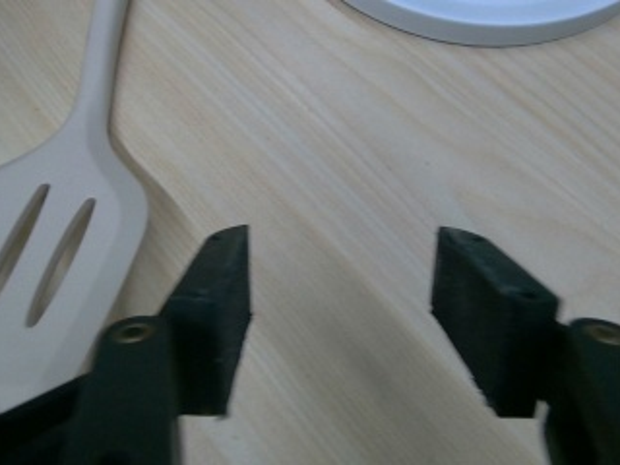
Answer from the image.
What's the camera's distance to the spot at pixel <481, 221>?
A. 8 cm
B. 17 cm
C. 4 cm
B
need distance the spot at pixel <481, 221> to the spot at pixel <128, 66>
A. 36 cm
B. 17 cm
B
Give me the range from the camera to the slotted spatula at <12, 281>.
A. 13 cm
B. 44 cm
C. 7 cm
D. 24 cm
A
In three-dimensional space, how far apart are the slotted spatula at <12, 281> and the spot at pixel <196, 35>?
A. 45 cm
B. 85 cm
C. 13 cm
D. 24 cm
C
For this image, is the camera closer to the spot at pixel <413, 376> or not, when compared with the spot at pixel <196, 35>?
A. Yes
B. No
A
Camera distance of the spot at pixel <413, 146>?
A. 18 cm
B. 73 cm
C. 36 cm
A
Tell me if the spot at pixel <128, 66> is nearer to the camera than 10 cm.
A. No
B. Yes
A
